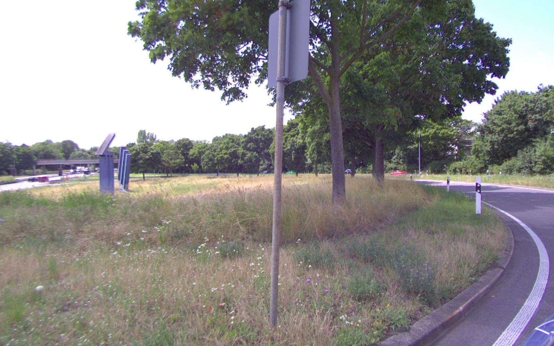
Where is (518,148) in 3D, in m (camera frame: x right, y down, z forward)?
(34.39, -3.30, 45.63)

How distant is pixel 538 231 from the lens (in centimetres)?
793

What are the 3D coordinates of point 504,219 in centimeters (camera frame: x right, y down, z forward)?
(661, 129, 930)

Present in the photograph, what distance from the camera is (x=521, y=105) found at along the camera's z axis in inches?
1792

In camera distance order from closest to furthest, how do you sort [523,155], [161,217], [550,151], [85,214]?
1. [85,214]
2. [161,217]
3. [550,151]
4. [523,155]

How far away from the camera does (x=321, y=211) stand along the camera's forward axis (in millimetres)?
6388

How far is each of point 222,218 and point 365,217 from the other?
10.6ft

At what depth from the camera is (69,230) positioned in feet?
18.9

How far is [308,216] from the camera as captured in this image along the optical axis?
6681 mm

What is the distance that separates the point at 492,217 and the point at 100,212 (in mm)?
9330

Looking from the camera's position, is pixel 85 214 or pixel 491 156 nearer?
pixel 85 214

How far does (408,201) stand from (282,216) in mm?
5278

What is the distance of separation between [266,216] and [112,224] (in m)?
2.97

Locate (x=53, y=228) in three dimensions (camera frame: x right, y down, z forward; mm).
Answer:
(-3796, 904, 5640)

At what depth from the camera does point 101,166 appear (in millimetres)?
62832

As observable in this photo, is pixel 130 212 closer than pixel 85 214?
No

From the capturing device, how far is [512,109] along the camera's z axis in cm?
4655

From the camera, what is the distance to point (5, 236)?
5.43 meters

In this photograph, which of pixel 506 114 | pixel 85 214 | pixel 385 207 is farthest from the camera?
pixel 506 114

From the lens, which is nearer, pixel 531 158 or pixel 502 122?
pixel 531 158

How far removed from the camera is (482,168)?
51338mm

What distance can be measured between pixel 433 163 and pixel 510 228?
201ft

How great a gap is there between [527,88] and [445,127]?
1474 cm
